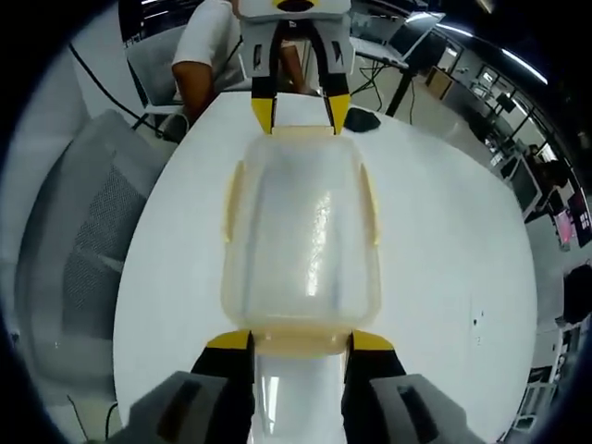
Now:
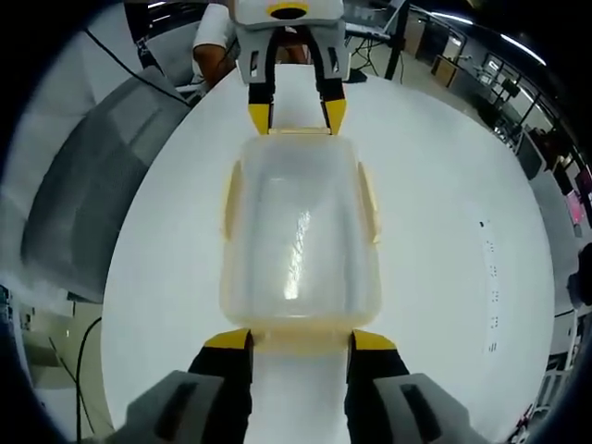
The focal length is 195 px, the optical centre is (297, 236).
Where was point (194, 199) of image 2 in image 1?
[186, 333]
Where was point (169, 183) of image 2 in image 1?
[152, 301]
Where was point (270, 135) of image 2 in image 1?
moved
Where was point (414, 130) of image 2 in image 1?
[429, 212]
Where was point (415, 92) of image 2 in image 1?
[428, 139]
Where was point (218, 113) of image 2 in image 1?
[196, 185]
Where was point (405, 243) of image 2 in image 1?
hidden
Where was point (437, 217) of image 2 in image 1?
[433, 334]
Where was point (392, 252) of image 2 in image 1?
hidden
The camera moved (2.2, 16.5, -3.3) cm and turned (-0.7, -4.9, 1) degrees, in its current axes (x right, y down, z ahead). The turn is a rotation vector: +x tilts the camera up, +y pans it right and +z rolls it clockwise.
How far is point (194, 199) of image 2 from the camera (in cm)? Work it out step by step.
In image 1: (186, 333)
Lens distortion: too large to triangulate
Depth ≈ 23.0 cm
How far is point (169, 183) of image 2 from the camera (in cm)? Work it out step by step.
In image 1: (152, 301)
Lens distortion: too large to triangulate
Depth ≈ 24.1 cm
